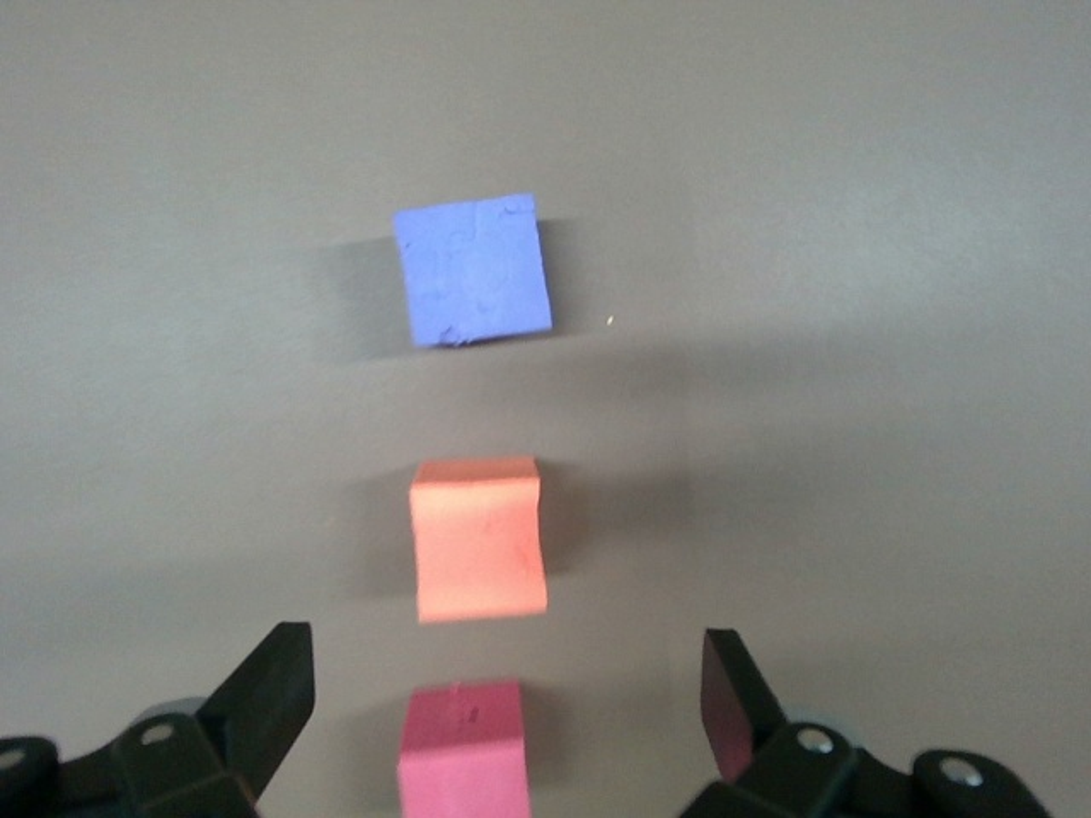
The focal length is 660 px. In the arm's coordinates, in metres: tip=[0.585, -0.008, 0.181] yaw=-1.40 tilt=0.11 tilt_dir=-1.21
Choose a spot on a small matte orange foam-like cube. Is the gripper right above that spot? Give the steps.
Small matte orange foam-like cube: pixel (474, 506)
Spot straight below the gripper: (497, 533)
Gap right in the picture ≈ -0.009 m
Gap up in the picture ≈ 0.013 m
Picture right, in the arm's axes = (cos(yaw), sin(yaw)) = (cos(-1.40), sin(-1.40)) = (0.170, -0.985)
Picture up, in the arm's axes = (-sin(yaw), cos(yaw)) = (0.985, 0.170)
Move = gap right * picture right + gap up * picture up = -0.009 * (0.170, -0.985) + 0.013 * (0.985, 0.170) = (0.011, 0.011) m
Goal = tip + move = (0.585, -0.008) + (0.011, 0.011) = (0.596, 0.003) m
Distance to move = sqrt(0.011^2 + 0.011^2) = 0.016 m
Lined up (within 0.02 m)? 0.016 < 0.02, so yes
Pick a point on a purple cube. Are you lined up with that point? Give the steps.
Purple cube: pixel (471, 254)
Spot straight below the gripper: (497, 533)
Gap right in the picture ≈ -0.008 m
Gap up in the picture ≈ 0.124 m
Picture right, in the arm's axes = (cos(yaw), sin(yaw)) = (cos(-1.40), sin(-1.40)) = (0.170, -0.985)
Picture up, in the arm's axes = (-sin(yaw), cos(yaw)) = (0.985, 0.170)
Move = gap right * picture right + gap up * picture up = -0.008 * (0.170, -0.985) + 0.124 * (0.985, 0.170) = (0.121, 0.029) m
Goal = tip + move = (0.585, -0.008) + (0.121, 0.029) = (0.706, 0.021) m
Distance to move = sqrt(0.121^2 + 0.029^2) = 0.124 m
Lined up (within 0.02 m)? 0.124 >= 0.02, so no
